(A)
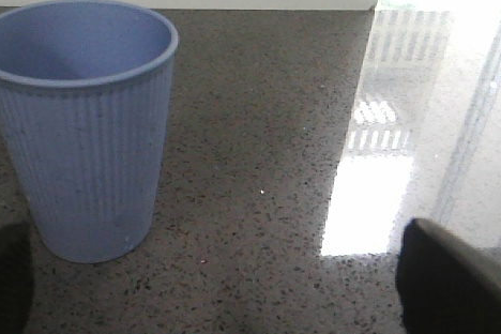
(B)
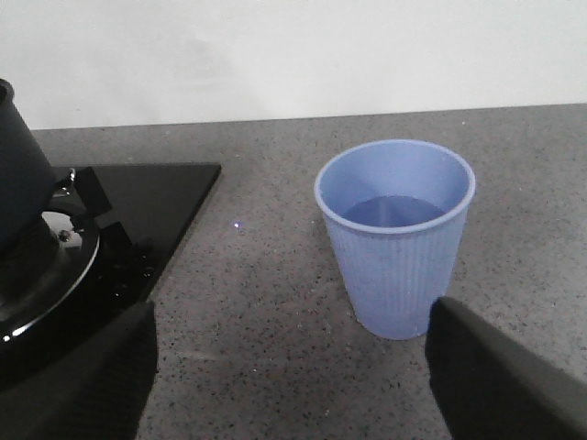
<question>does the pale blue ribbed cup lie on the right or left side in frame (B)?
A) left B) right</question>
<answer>B</answer>
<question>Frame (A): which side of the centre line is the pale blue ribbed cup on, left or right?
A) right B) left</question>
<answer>B</answer>
